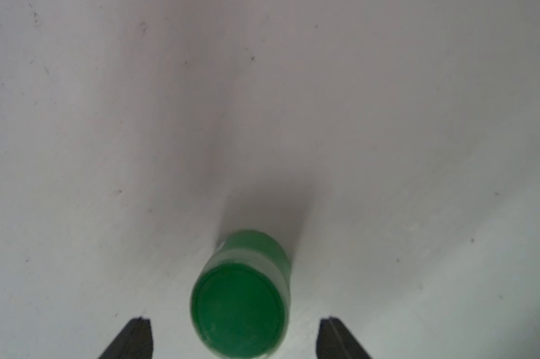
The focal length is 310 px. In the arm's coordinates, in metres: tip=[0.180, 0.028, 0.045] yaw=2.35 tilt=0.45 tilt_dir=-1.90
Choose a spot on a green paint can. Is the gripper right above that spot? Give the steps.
Green paint can: pixel (237, 304)
Spot straight below the gripper: (238, 320)
Error right in the image ≈ 0.000 m
Error up in the image ≈ 0.006 m
Image right, in the arm's axes = (cos(yaw), sin(yaw)) = (cos(2.35), sin(2.35)) = (-0.703, 0.711)
Image up, in the arm's axes = (-sin(yaw), cos(yaw)) = (-0.711, -0.703)
Move = error right × image right + error up × image up = 0.000 × (-0.703, 0.711) + 0.006 × (-0.711, -0.703) = (-0.004, -0.004) m
New position = tip + move = (0.180, 0.028) + (-0.004, -0.004) = (0.176, 0.024) m
Distance to move = √((-0.004)² + (-0.004)²) = 0.006 m
Lined up (within 0.02 m)? 0.006 < 0.02, so yes
